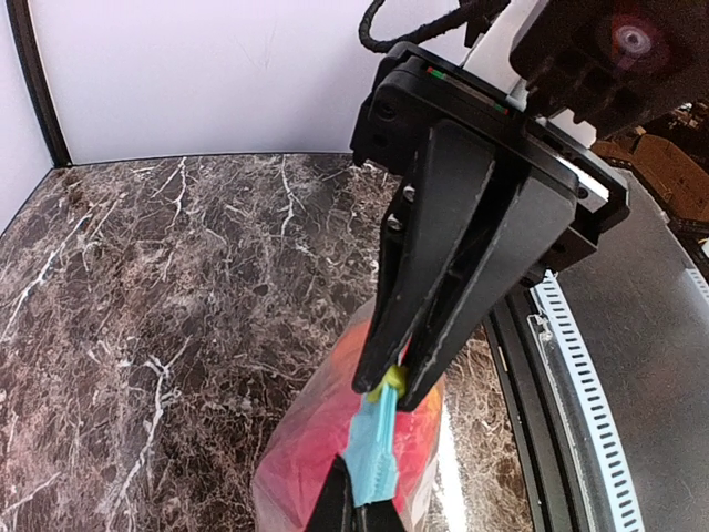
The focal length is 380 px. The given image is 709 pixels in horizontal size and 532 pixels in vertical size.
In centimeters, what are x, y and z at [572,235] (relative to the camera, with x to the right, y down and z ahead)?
(8.3, -1.2, 12.2)

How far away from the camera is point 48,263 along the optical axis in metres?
0.412

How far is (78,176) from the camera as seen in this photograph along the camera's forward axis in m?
0.552

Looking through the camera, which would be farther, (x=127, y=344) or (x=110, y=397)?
(x=127, y=344)

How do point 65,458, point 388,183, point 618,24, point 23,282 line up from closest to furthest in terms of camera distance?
point 618,24
point 65,458
point 23,282
point 388,183

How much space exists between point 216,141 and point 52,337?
46.2 centimetres

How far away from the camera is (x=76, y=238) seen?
0.446 meters

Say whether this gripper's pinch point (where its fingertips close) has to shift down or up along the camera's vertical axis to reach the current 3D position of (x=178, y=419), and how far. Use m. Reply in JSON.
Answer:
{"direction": "down", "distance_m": 0.082}

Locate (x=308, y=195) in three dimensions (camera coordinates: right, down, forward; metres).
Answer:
(-0.052, -0.102, 0.533)

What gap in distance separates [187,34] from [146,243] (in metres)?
0.357

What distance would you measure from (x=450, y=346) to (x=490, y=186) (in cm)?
5.1

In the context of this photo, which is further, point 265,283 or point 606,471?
point 265,283

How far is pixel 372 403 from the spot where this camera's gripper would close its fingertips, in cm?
1.9

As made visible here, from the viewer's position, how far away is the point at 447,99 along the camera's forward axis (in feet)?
0.337

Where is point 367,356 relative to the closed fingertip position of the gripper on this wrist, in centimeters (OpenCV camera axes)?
(0.3, -3.0, 0.8)

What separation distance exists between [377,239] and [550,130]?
0.372 meters

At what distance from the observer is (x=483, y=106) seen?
4.09 inches

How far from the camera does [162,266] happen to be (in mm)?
423

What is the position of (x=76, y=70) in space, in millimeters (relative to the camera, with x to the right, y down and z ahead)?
(-498, -366, 517)

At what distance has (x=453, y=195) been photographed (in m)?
0.098

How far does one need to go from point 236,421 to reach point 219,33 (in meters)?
0.566

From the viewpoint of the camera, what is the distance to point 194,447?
0.286 meters

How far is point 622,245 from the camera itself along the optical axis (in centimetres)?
50.8

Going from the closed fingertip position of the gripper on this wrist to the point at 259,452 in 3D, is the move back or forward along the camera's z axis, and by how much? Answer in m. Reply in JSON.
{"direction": "forward", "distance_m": 0.198}

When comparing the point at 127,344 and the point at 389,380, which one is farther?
the point at 127,344

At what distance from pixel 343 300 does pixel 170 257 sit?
0.724 feet

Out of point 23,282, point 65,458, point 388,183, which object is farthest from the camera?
point 388,183
